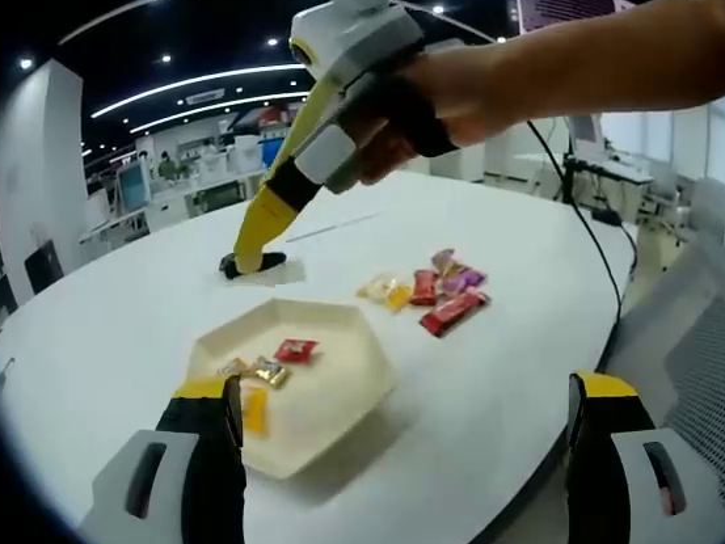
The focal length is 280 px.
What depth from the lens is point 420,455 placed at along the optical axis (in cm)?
17.6

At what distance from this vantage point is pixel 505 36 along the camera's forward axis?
2768mm

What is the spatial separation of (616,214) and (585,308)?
19.45 inches

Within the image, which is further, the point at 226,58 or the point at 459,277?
the point at 226,58

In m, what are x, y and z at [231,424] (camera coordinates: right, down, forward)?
(-0.051, 0.057, 0.085)

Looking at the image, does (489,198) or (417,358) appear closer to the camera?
(417,358)

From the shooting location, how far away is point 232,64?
3638 mm

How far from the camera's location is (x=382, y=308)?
353 mm

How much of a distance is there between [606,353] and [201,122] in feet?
25.239

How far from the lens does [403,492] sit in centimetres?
15.1

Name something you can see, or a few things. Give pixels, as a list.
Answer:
- table (118,315)

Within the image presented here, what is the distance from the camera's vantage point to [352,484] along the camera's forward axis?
16.1cm

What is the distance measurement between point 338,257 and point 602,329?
1.427ft

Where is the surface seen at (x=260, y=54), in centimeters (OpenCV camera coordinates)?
(-201.7, -383.3, 360.2)

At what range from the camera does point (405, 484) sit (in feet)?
0.514

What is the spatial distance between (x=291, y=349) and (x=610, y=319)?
39.7 cm

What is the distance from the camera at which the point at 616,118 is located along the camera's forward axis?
226.5 cm

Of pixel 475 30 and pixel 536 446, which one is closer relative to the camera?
pixel 536 446
